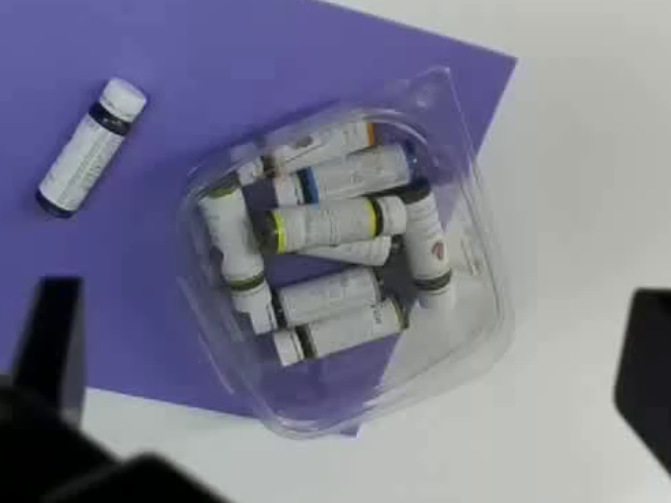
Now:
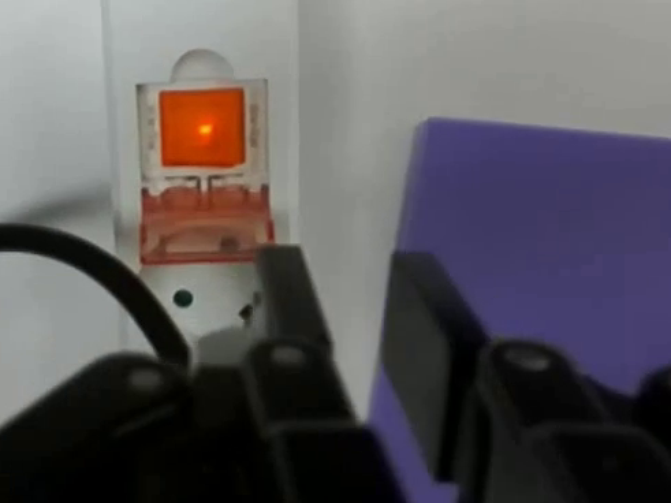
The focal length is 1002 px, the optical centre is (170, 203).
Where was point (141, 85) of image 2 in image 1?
out of view
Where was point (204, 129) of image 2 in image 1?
out of view
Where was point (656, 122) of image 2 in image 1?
out of view
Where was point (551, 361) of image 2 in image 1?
on the gripper
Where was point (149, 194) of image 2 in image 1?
out of view
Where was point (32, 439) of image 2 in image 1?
on the gripper
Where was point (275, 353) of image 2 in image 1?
on the gripper
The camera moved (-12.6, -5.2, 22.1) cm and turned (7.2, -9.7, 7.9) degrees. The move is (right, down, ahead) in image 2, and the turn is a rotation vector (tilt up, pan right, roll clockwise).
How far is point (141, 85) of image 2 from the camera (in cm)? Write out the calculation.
Match in image 1: out of view, so can't triangulate
Depth ≈ 25.3 cm
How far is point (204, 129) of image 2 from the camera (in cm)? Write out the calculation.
Match in image 1: out of view, so can't triangulate
Depth ≈ 25.6 cm
